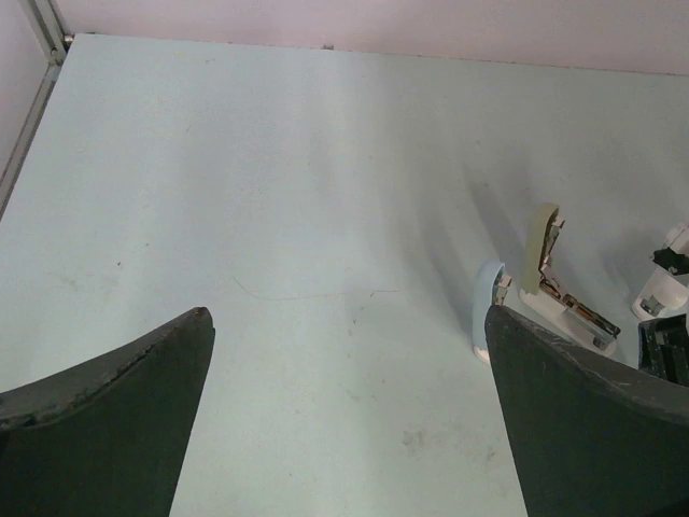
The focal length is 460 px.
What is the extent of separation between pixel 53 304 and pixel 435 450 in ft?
1.204

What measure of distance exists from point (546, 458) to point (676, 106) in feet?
2.629

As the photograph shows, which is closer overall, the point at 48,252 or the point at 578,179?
the point at 48,252

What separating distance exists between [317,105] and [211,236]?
23.6 cm

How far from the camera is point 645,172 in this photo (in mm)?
603

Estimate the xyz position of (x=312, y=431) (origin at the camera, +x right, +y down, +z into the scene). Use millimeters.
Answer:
(-27, 146, 390)

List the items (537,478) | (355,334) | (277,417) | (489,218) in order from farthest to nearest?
(489,218) → (355,334) → (277,417) → (537,478)

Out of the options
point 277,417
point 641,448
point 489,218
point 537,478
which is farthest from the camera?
point 489,218

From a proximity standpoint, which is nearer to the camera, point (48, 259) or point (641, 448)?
point (641, 448)

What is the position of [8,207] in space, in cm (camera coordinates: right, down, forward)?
(-34.3, -5.2, 47.6)

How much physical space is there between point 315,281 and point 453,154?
255mm

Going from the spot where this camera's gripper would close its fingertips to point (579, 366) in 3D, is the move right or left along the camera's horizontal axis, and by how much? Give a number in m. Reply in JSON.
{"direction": "right", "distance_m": 0.046}

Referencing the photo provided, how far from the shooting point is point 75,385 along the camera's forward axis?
8.5 cm

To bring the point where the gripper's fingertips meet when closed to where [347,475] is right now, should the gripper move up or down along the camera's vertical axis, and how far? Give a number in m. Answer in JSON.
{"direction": "down", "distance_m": 0.159}

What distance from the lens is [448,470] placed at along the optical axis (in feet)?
1.262

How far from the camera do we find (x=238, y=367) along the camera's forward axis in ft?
1.352

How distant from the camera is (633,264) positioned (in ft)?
1.706

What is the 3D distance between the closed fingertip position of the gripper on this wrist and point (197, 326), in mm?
46

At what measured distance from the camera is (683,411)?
63mm

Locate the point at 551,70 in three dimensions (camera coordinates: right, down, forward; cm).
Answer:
(32.1, -29.1, 70.4)

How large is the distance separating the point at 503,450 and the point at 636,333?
0.673 ft

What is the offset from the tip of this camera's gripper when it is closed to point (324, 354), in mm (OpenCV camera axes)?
(-20, 70, 276)

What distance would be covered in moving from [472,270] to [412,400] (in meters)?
0.157

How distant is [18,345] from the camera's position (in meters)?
0.405

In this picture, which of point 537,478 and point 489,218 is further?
point 489,218

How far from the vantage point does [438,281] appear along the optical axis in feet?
1.572

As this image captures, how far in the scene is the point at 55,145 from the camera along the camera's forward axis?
1.717 ft
